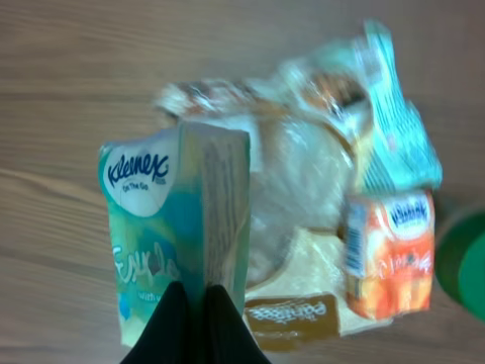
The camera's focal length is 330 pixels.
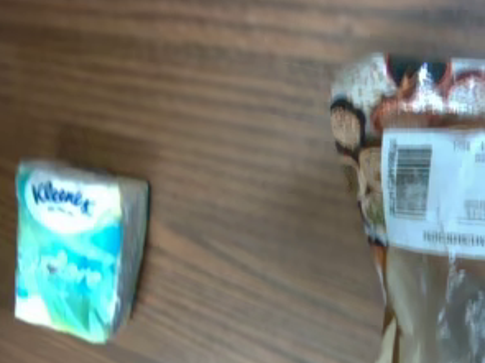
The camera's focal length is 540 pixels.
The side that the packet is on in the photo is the left.
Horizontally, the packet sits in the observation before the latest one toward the right.
